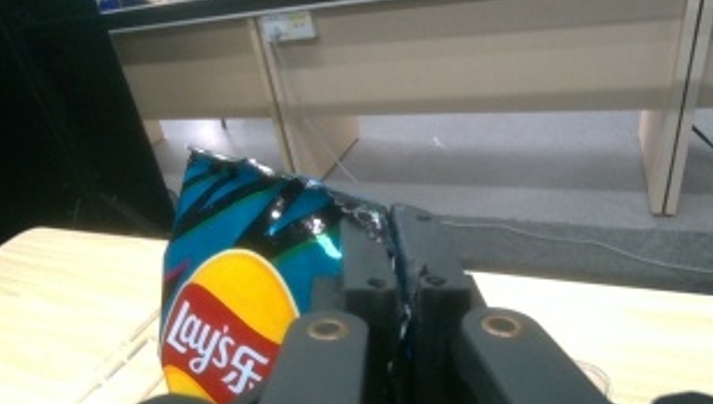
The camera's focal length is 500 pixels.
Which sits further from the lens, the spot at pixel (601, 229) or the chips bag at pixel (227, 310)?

the spot at pixel (601, 229)

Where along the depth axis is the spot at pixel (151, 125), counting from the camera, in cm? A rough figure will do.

268 cm

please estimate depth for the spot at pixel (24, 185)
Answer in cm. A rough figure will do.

135 cm

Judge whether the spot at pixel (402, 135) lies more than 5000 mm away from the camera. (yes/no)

no

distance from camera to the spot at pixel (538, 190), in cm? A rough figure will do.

172 cm

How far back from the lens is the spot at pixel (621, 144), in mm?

1909 mm

